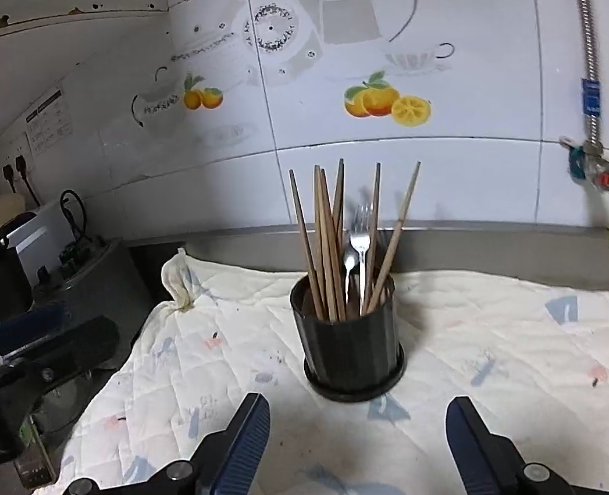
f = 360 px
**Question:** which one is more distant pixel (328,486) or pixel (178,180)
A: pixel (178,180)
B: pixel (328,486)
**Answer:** A: pixel (178,180)

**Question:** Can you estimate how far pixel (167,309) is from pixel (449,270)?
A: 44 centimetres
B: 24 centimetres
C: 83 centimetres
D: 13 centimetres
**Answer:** A: 44 centimetres

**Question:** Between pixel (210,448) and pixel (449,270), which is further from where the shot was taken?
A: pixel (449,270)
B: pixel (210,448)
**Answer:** A: pixel (449,270)

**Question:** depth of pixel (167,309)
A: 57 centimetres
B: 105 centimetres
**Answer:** A: 57 centimetres

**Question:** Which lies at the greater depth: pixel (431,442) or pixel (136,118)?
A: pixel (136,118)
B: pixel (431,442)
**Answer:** A: pixel (136,118)

